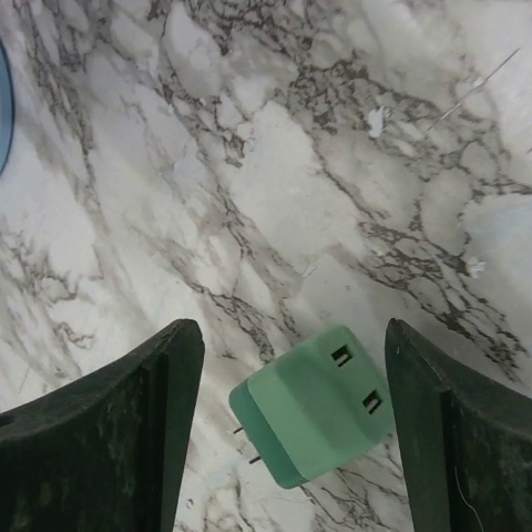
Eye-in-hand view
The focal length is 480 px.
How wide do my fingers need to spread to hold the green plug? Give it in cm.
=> 5.0
